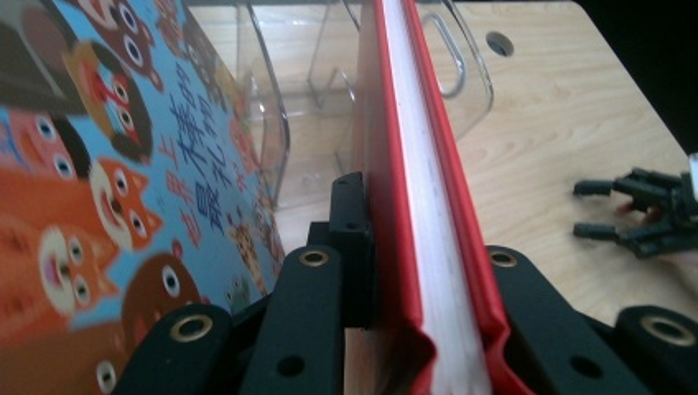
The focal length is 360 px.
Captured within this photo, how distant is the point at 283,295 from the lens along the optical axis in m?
0.07

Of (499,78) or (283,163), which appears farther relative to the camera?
(499,78)

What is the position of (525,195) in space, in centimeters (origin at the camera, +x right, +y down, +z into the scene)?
(21.7, -0.3, 43.7)

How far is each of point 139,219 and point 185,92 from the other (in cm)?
10.6

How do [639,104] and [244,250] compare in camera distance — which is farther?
[639,104]

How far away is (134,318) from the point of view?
0.10 m

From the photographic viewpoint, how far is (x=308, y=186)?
357 millimetres

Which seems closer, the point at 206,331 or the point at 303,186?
the point at 206,331

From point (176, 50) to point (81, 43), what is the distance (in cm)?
9.8

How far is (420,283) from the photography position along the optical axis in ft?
0.20

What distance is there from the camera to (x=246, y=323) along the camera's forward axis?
0.07 m

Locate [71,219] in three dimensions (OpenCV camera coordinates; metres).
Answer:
(-0.068, 0.005, 0.086)

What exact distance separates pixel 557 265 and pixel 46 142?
1.511 feet

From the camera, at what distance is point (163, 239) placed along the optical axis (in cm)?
12.5

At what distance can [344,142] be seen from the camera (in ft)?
1.28

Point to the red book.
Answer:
(387, 99)

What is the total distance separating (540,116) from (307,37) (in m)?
0.35

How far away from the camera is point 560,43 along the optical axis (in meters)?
0.59

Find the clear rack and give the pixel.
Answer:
(330, 74)
